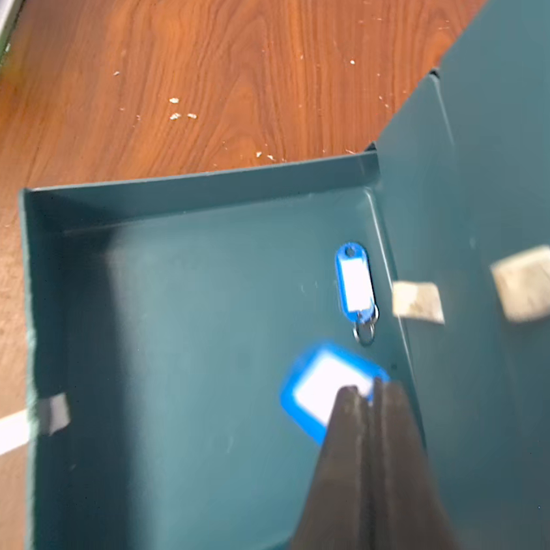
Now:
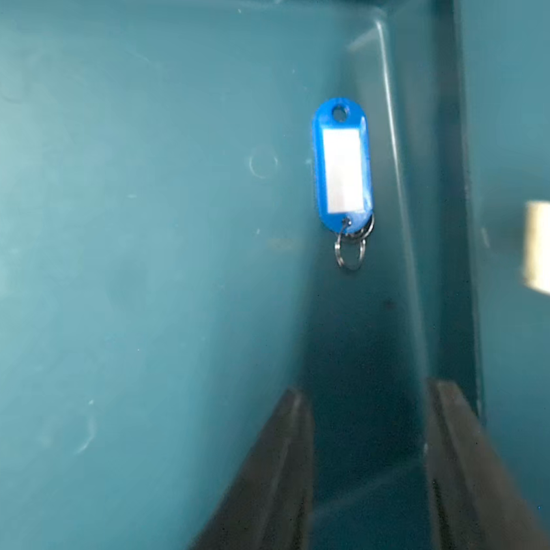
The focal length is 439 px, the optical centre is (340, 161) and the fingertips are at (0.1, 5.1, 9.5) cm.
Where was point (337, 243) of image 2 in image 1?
[354, 329]
